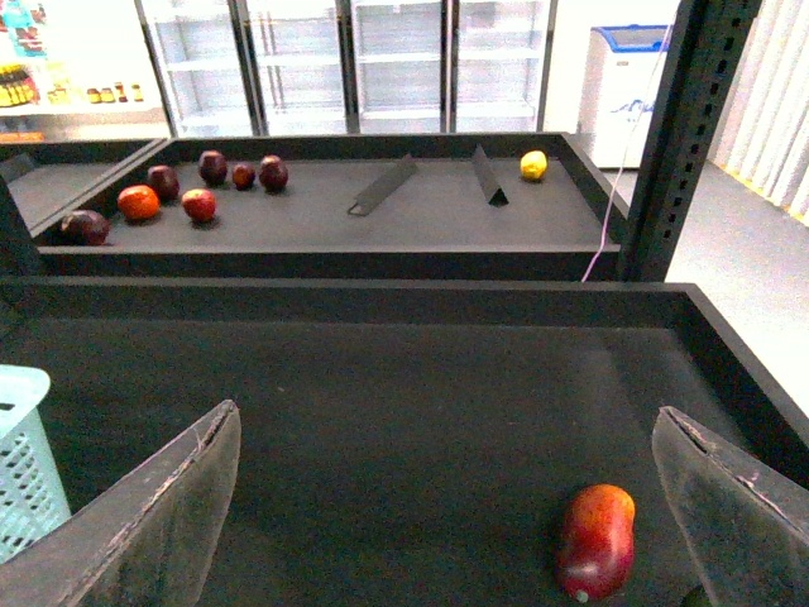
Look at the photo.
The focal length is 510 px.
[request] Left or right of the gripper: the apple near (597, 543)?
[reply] The apple near (597, 543)? right.
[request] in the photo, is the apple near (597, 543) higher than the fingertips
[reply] No.
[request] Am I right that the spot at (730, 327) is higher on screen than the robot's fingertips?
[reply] Yes.
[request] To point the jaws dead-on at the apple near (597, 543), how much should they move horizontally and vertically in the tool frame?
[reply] Move 16.3 centimetres right and 33.4 centimetres down.
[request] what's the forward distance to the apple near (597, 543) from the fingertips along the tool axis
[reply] 20.7 centimetres in the pointing direction.
